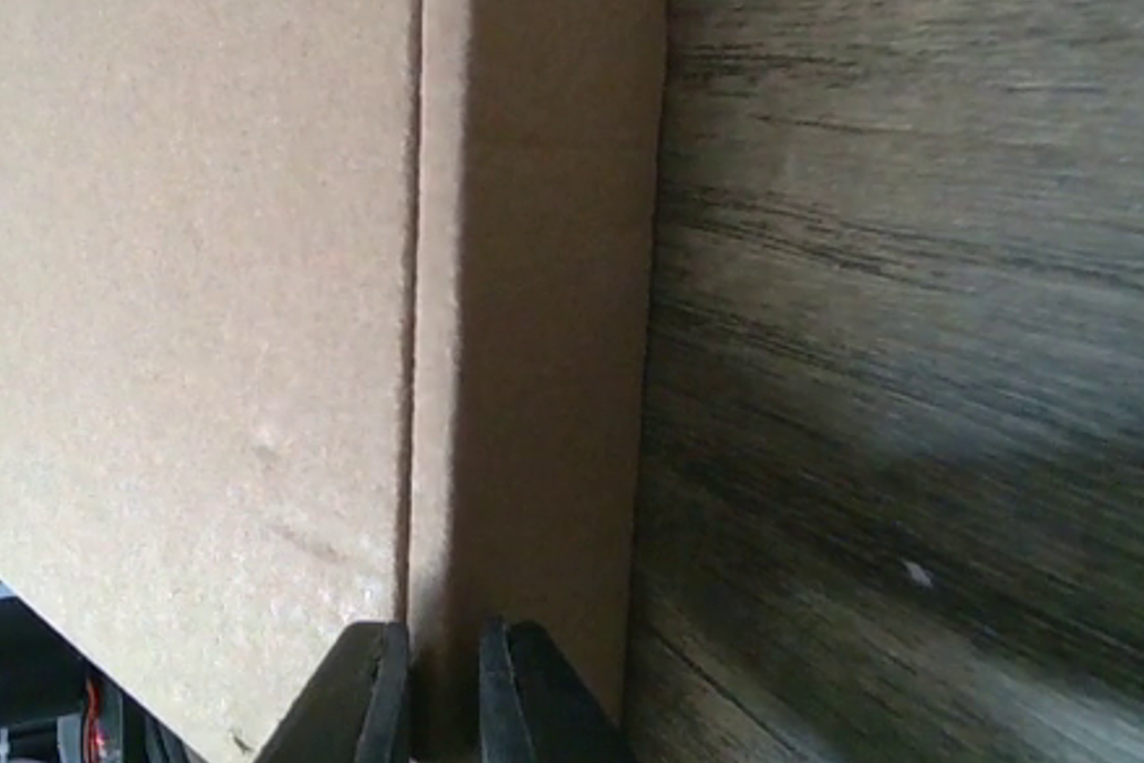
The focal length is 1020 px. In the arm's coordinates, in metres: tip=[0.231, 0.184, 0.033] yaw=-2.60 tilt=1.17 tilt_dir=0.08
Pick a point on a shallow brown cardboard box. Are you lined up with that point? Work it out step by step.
Shallow brown cardboard box: pixel (251, 11)
Going straight down, the gripper lands at: (444, 679)
Gap right in the picture ≈ -0.020 m
Gap up in the picture ≈ 0.066 m
Picture right, in the arm's axes = (cos(yaw), sin(yaw)) = (cos(-2.60), sin(-2.60)) = (-0.857, -0.516)
Picture up, in the arm's axes = (-sin(yaw), cos(yaw)) = (0.516, -0.857)
Move = gap right · picture right + gap up · picture up = -0.020 · (-0.857, -0.516) + 0.066 · (0.516, -0.857) = (0.051, -0.046) m
New position = tip + move = (0.231, 0.184) + (0.051, -0.046) = (0.282, 0.138) m
Length of the move = √(0.051² + (-0.046)²) = 0.069 m
Lined up (within 0.02 m)? 0.069 ≥ 0.02, so no
